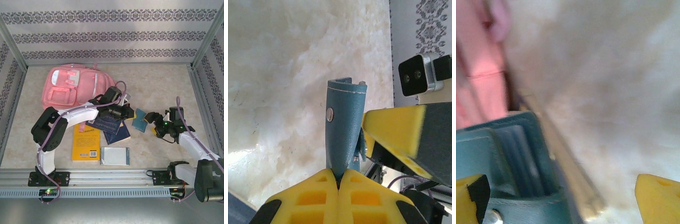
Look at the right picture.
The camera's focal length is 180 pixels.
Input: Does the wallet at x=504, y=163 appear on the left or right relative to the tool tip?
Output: left
